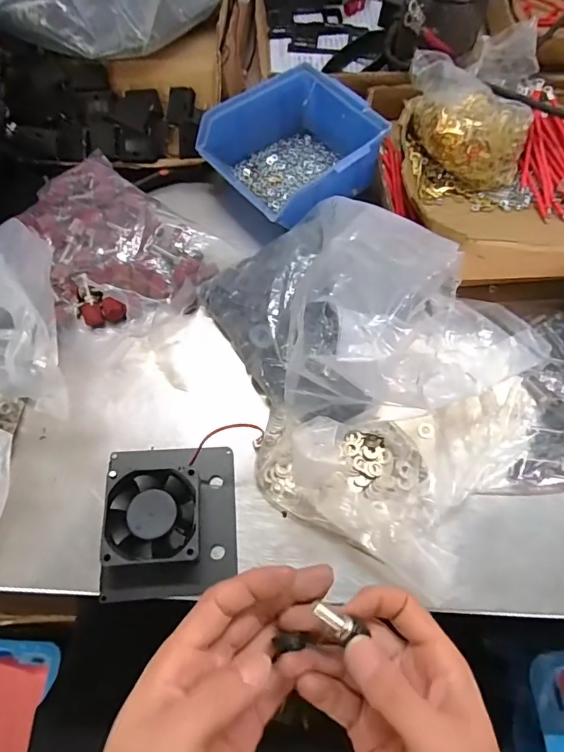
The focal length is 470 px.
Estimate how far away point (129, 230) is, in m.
0.388
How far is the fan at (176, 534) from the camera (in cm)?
31.4
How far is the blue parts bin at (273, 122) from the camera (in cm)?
43.4
